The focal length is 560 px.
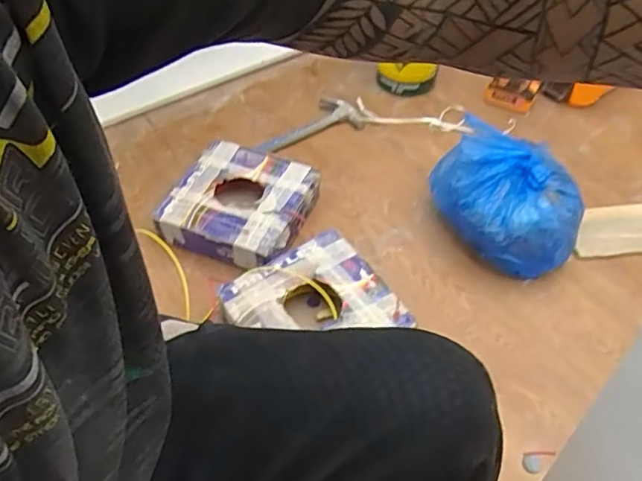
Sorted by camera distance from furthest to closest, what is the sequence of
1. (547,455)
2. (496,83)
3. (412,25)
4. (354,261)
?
(496,83)
(354,261)
(547,455)
(412,25)

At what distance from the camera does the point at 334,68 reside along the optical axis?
150.5cm

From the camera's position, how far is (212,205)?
1.128 metres

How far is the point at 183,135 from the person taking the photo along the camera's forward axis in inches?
52.80

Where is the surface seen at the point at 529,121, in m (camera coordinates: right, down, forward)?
(0.531, -0.302, 1.423)

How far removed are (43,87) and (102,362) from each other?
164 millimetres

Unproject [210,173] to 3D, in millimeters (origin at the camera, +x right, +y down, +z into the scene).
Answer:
(-232, -141, 1173)

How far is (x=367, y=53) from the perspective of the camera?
26.5 centimetres

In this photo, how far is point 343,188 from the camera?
1.251m

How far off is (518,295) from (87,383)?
90.4 cm

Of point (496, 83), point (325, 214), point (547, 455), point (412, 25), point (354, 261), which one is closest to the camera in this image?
point (412, 25)

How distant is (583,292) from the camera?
106.8cm

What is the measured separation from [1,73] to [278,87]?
129.3 centimetres

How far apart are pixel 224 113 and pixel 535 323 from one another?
33.96 inches

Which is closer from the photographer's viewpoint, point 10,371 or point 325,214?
point 10,371

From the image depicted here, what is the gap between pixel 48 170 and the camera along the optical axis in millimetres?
240

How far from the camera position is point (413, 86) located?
145.4cm

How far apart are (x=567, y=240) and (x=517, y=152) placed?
188 mm

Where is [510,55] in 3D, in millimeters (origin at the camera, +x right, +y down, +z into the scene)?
(87, -85, 258)

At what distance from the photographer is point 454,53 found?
268mm

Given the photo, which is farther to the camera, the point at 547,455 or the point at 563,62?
the point at 547,455

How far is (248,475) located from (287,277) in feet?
1.908

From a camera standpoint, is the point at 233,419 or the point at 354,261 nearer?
the point at 233,419
